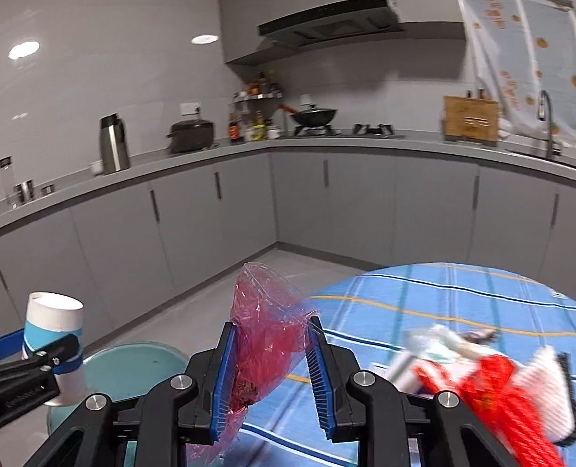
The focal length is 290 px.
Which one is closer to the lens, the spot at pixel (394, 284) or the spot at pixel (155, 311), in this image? spot at pixel (394, 284)
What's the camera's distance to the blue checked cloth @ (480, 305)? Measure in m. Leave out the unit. 0.361
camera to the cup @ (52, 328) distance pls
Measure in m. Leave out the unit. 0.154
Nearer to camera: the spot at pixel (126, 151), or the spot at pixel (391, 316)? spot at pixel (391, 316)
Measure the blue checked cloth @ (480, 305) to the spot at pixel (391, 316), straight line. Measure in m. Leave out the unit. 0.158
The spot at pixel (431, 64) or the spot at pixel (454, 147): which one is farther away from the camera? spot at pixel (431, 64)
